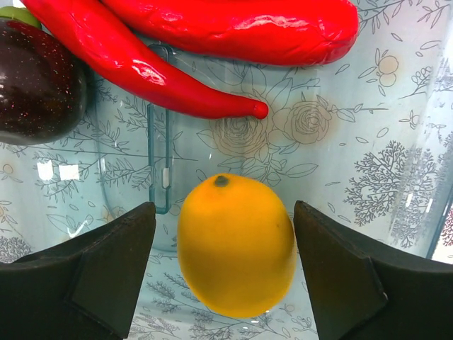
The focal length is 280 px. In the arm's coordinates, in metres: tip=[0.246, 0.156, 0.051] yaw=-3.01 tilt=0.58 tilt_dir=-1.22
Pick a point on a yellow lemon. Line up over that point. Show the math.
Yellow lemon: at (236, 246)
Where the gripper would land: (224, 208)
Error right in the picture ≈ 0.010 m
Error up in the picture ≈ -0.007 m
Picture right, in the arm's axes = (cos(yaw), sin(yaw)) = (cos(-3.01), sin(-3.01)) = (-0.991, -0.131)
Picture up, in the arm's axes = (-sin(yaw), cos(yaw)) = (0.131, -0.991)
Move = error right · picture right + error up · picture up = 0.010 · (-0.991, -0.131) + (-0.007) · (0.131, -0.991) = (-0.011, 0.006) m
New position = tip + move = (0.246, 0.156) + (-0.011, 0.006) = (0.235, 0.162) m
Distance to move = √((-0.011)² + 0.006²) = 0.013 m
Lined up before moving (within 0.02 m)? 0.013 < 0.02, so yes
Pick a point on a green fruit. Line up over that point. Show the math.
Green fruit: at (27, 15)
Where the gripper would land: (224, 208)
Error right in the picture ≈ -0.098 m
Error up in the picture ≈ 0.096 m
Picture right, in the arm's axes = (cos(yaw), sin(yaw)) = (cos(-3.01), sin(-3.01)) = (-0.991, -0.131)
Picture up, in the arm's axes = (-sin(yaw), cos(yaw)) = (0.131, -0.991)
Move = error right · picture right + error up · picture up = -0.098 · (-0.991, -0.131) + 0.096 · (0.131, -0.991) = (0.110, -0.082) m
New position = tip + move = (0.246, 0.156) + (0.110, -0.082) = (0.356, 0.074) m
Distance to move = √(0.110² + (-0.082)²) = 0.137 m
Lined up before moving (within 0.02 m)? 0.137 ≥ 0.02, so no
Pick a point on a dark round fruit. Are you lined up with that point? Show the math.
Dark round fruit: at (43, 83)
Where the gripper would land: (224, 208)
Error right in the picture ≈ -0.085 m
Error up in the picture ≈ 0.064 m
Picture right, in the arm's axes = (cos(yaw), sin(yaw)) = (cos(-3.01), sin(-3.01)) = (-0.991, -0.131)
Picture up, in the arm's axes = (-sin(yaw), cos(yaw)) = (0.131, -0.991)
Move = error right · picture right + error up · picture up = -0.085 · (-0.991, -0.131) + 0.064 · (0.131, -0.991) = (0.093, -0.052) m
New position = tip + move = (0.246, 0.156) + (0.093, -0.052) = (0.339, 0.104) m
Distance to move = √(0.093² + (-0.052)²) = 0.107 m
Lined up (within 0.02 m)? 0.107 ≥ 0.02, so no
